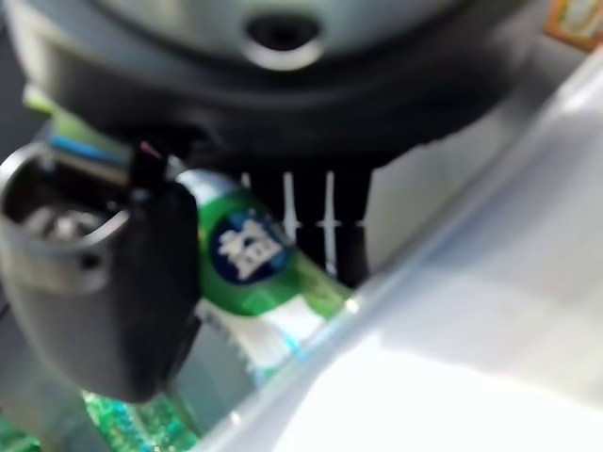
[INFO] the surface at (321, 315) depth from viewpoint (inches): 3
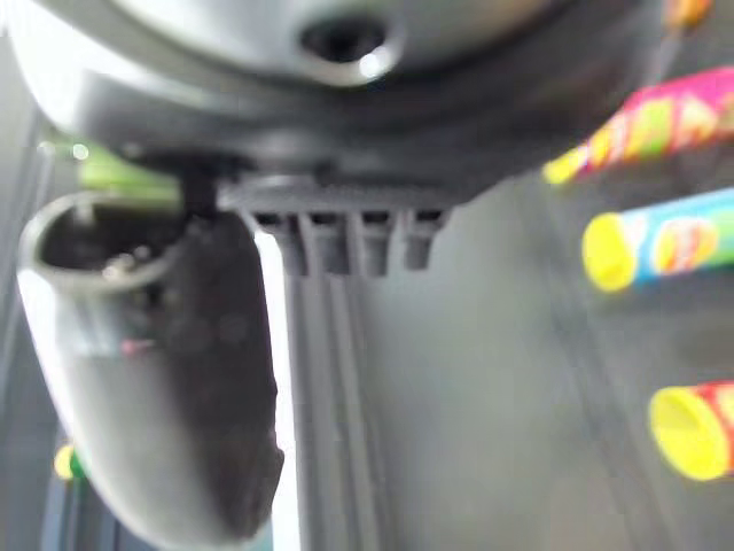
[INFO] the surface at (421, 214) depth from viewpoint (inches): 4
